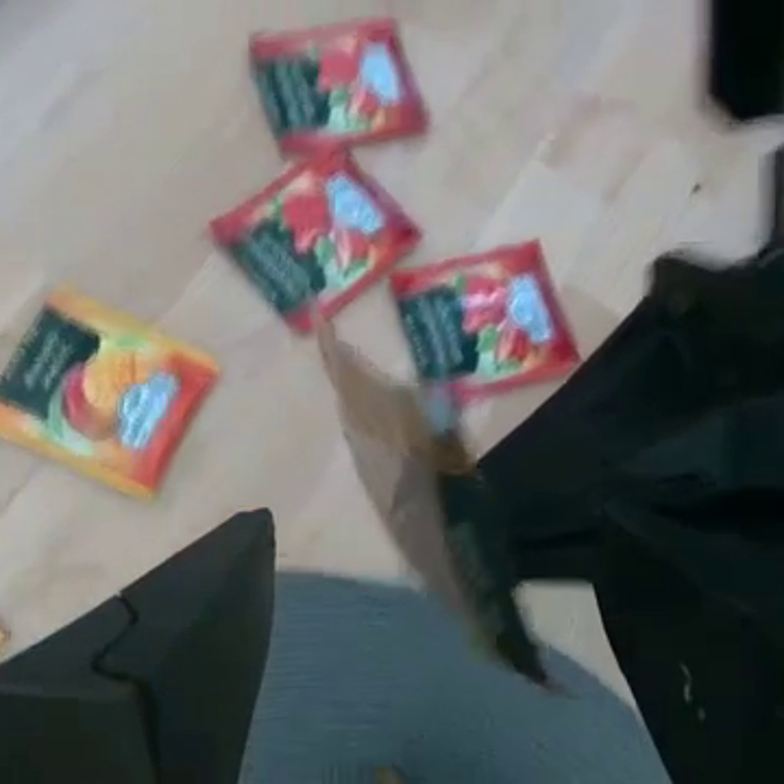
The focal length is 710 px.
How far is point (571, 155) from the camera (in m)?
0.36
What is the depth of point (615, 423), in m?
0.13
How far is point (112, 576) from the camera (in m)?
0.27
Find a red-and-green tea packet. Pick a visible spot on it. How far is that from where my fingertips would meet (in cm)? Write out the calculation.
Where the fingertips would meet: at (428, 523), depth ≈ 11.0 cm
Red-and-green tea packet: at (321, 231), depth ≈ 31.8 cm
Ahead = object depth - fingertip depth = 31.8 - 11.0 = 20.8 cm
Right of the fingertips ≈ -2.9 cm
Down from the fingertips ≈ -9.5 cm
Total distance = √(ahead² + right² + down²) = √(20.8² + (-2.9)² + (-9.5)²) = 23.0 cm
